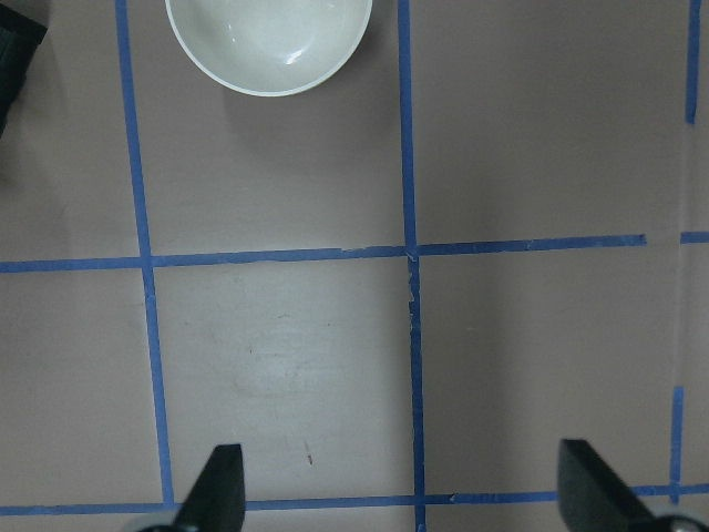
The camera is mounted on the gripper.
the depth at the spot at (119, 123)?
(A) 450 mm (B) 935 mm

A

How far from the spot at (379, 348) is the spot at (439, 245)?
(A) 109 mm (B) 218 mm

A

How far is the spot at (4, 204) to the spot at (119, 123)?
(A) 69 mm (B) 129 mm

B

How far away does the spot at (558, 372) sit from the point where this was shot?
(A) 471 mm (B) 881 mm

A

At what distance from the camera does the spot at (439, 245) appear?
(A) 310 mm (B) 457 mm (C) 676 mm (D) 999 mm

B

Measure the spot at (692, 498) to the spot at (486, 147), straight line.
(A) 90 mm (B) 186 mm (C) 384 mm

C

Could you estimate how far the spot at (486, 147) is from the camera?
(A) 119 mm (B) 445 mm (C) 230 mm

B

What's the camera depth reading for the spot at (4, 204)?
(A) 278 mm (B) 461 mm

B

